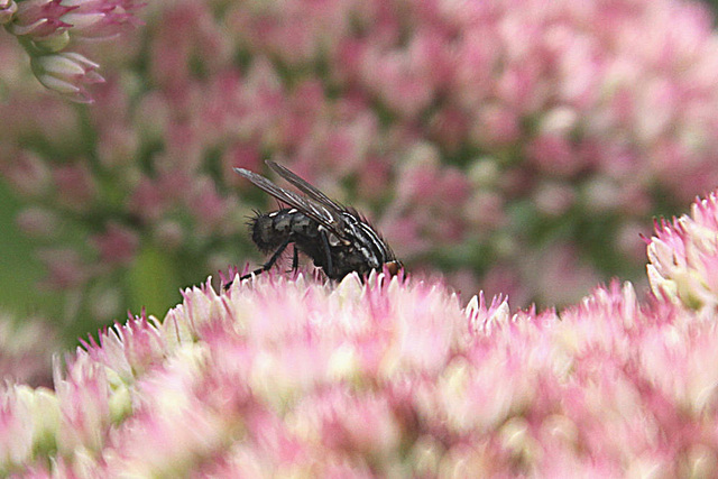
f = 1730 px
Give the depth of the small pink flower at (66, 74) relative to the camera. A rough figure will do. It's 0.12 m away.
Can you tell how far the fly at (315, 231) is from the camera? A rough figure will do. Its depth is about 0.13 m.
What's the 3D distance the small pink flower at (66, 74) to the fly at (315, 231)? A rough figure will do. Estimated: 0.02 m.
